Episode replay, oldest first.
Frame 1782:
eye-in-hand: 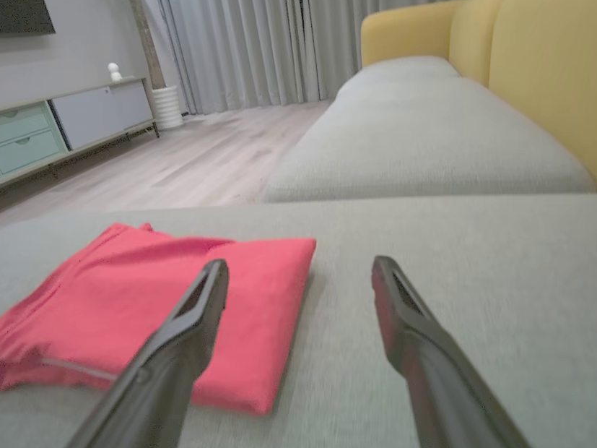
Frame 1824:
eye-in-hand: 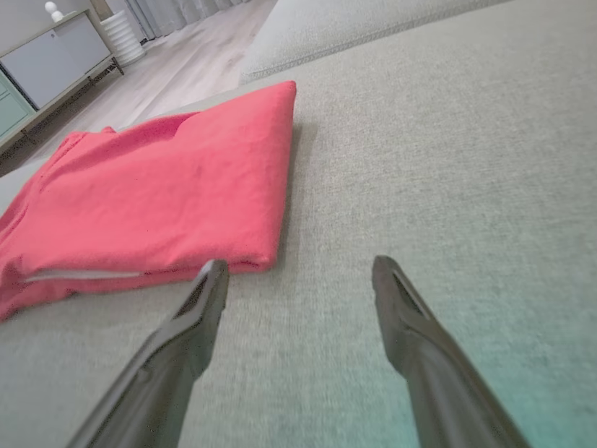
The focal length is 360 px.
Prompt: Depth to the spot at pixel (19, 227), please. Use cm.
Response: 23.0

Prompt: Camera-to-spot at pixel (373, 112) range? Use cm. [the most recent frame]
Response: 23.3

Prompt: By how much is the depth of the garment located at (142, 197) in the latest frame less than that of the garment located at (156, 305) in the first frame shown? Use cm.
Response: 3.7

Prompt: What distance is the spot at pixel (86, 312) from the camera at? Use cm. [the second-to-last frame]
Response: 24.5

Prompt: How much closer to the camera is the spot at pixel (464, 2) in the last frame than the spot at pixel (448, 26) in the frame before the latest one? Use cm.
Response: 184.9

